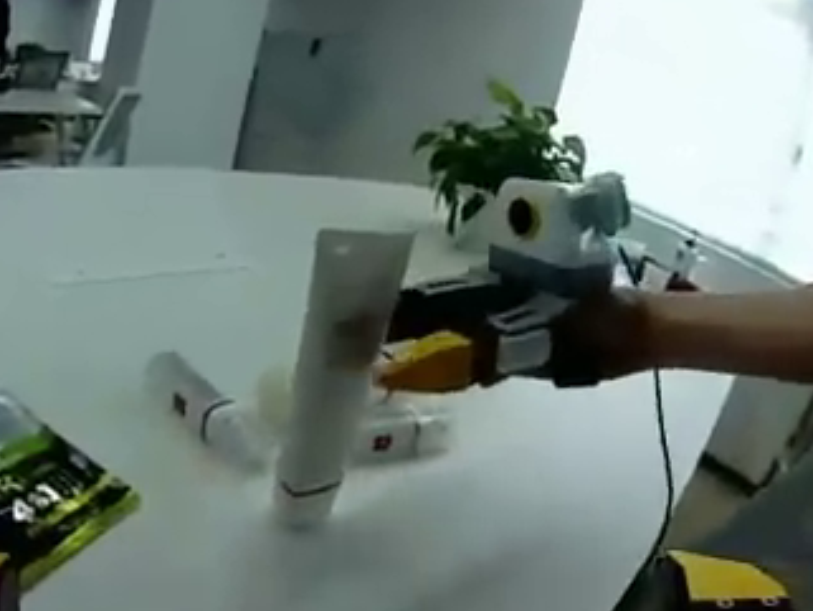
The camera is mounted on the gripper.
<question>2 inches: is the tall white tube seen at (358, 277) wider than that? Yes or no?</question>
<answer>no</answer>
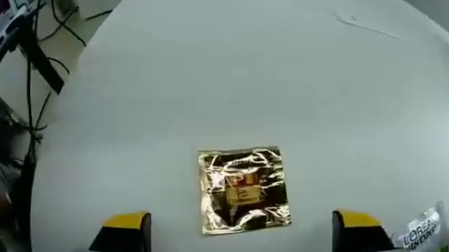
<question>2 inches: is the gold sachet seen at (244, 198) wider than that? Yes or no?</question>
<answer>yes</answer>
